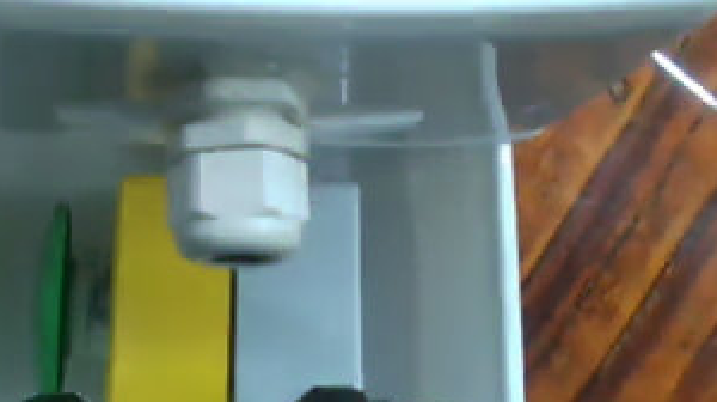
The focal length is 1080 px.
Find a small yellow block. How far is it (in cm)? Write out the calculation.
Position in the image: (170, 297)
Edges: (113, 306), (230, 311)
Apparent size = sqrt((230 - 113)**2 + (311 - 306)**2) = 117 px
Physical size ~ 2.9 cm
Distance = focal length * physical size / apparent size = 1080 * 2.9 / 117 = 26.8 cm
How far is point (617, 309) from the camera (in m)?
0.363
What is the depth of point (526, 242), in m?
0.368
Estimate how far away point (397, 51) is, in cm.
19.2
